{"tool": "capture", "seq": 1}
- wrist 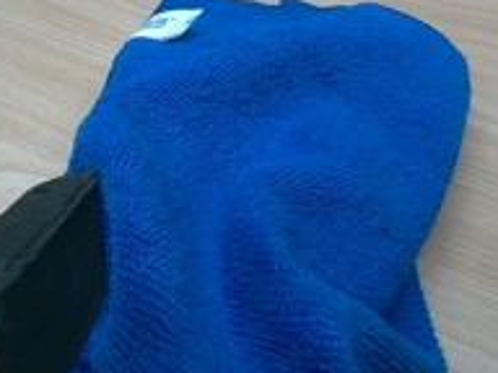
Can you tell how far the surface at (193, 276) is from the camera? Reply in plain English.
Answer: The range from the camera to the surface at (193, 276) is 0.117 metres.
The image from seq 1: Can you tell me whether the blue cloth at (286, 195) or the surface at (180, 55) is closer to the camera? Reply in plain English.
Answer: Measured from the camera, the closer of the blue cloth at (286, 195) and the surface at (180, 55) is the blue cloth at (286, 195).
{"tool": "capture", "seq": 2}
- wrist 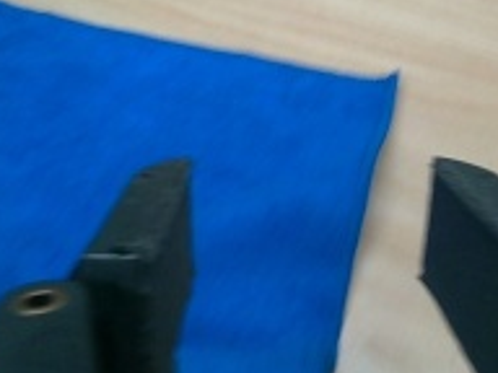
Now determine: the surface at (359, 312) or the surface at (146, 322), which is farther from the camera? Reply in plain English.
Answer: For the surface at (359, 312) versus the surface at (146, 322), the deeper object is the surface at (359, 312).
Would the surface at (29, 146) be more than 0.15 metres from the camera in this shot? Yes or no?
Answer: Yes.
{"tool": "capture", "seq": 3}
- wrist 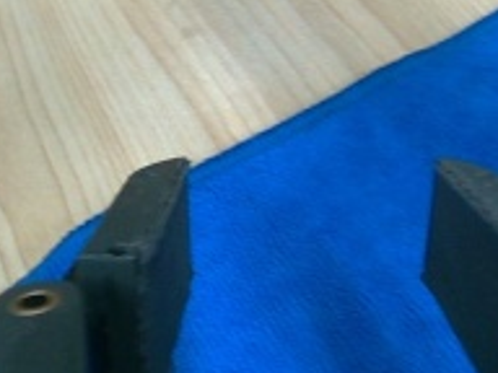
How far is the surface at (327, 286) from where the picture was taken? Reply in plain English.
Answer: Looking through the camera, the surface at (327, 286) is about 0.152 metres away.
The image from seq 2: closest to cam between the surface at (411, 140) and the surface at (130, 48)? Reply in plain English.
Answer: Out of the surface at (411, 140) and the surface at (130, 48), closest to the camera is the surface at (411, 140).
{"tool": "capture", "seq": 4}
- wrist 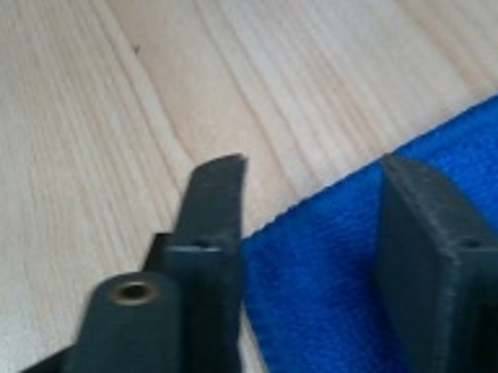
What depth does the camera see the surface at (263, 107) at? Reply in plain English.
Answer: Measured from the camera, the surface at (263, 107) is 0.136 metres away.
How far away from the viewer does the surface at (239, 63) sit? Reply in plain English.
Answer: The surface at (239, 63) appears at a camera distance of 0.142 metres.
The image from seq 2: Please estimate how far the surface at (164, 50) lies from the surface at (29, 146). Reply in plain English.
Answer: In the real scene, the surface at (164, 50) and the surface at (29, 146) are separated by 0.084 metres, point to point.
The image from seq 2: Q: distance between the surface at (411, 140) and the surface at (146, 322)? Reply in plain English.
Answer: Measured point to point, the surface at (411, 140) and the surface at (146, 322) are 0.199 metres apart.
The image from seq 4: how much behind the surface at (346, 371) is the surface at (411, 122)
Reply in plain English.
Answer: Measured from the camera, the surface at (411, 122) sits behind the surface at (346, 371) by 0.024 metres.
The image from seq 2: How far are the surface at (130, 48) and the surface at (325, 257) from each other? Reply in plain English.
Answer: As the crow flies, the surface at (130, 48) to the surface at (325, 257) is 0.158 metres.
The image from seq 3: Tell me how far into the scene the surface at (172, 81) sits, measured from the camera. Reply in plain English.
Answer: Looking through the camera, the surface at (172, 81) is about 0.193 metres away.
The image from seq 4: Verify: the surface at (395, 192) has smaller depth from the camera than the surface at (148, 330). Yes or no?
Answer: No.
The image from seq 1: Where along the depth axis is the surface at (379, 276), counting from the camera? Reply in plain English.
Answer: The distance from the camera to the surface at (379, 276) is 0.145 metres.
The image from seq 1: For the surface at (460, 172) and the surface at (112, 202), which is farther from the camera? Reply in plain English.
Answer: Comparing the surface at (460, 172) with the surface at (112, 202), the object at greater depth is the surface at (460, 172).
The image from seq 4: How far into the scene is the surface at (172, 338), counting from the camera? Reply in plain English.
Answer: The surface at (172, 338) is at a depth of 0.061 metres.
